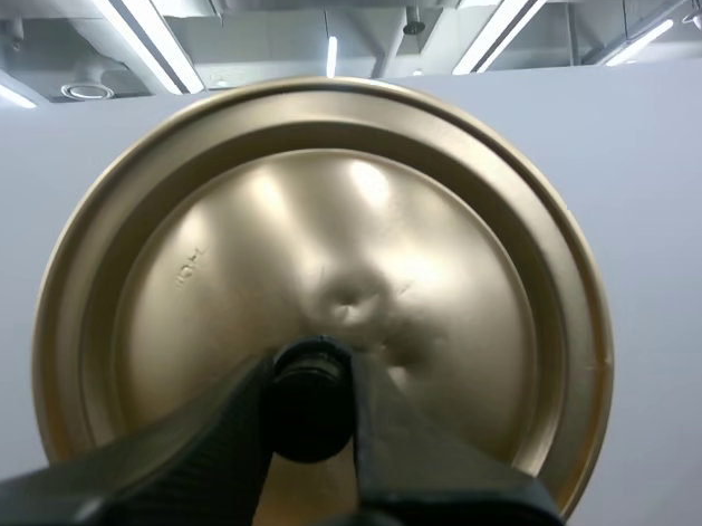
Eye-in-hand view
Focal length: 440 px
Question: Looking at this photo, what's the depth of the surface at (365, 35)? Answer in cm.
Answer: 288.5cm

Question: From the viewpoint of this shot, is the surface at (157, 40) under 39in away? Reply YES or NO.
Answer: NO

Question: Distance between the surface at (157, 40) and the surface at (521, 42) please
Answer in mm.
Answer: 2861mm

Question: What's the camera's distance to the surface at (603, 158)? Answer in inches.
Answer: 15.7in

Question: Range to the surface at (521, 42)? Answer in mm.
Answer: 3580mm

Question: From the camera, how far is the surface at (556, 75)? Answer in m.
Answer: 0.402m

